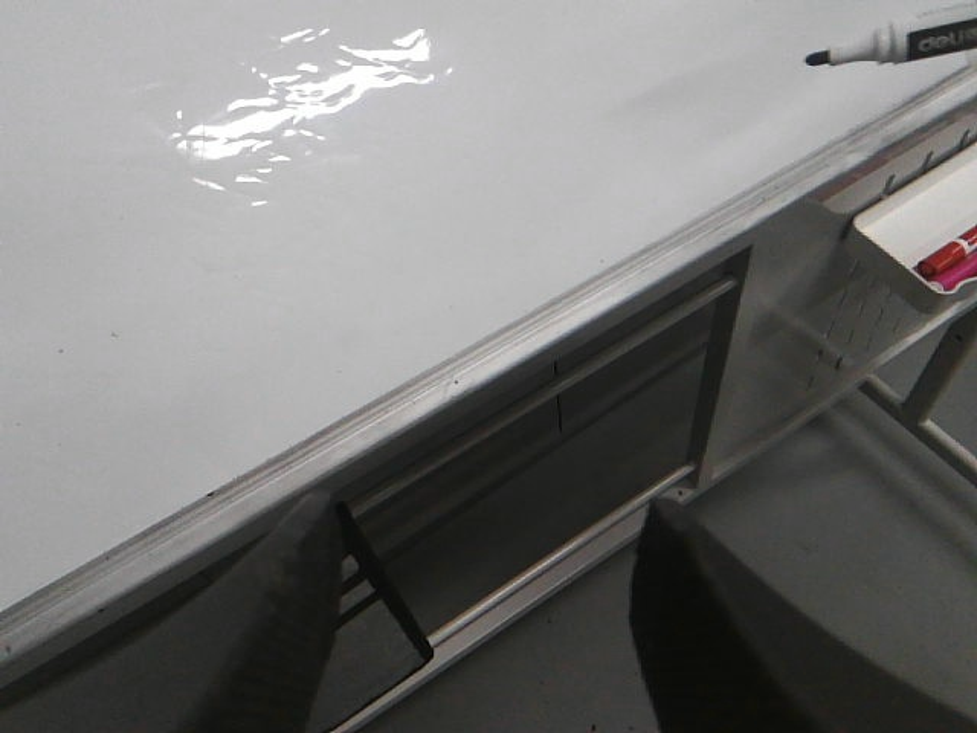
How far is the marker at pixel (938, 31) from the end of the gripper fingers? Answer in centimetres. 22.8
